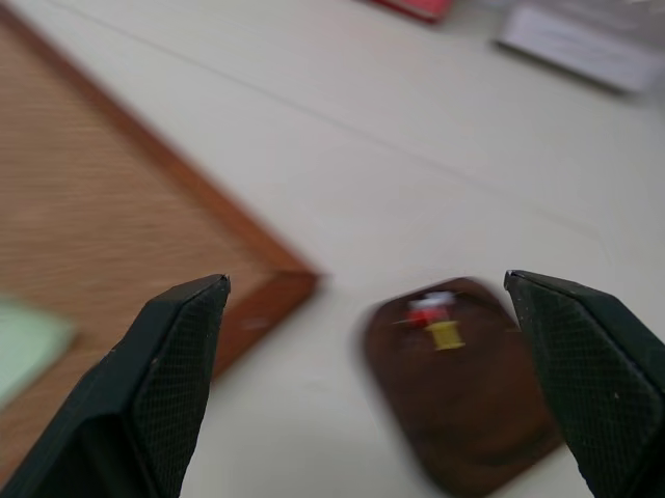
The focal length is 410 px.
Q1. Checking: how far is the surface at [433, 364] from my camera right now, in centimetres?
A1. 18.0 centimetres

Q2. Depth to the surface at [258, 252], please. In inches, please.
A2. 8.0 inches

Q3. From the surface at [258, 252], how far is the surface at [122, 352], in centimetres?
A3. 13.8 centimetres

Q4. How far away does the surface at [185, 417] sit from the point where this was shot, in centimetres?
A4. 7.3 centimetres

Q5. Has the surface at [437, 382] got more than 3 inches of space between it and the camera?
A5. Yep

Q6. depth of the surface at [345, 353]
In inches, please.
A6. 7.5 inches

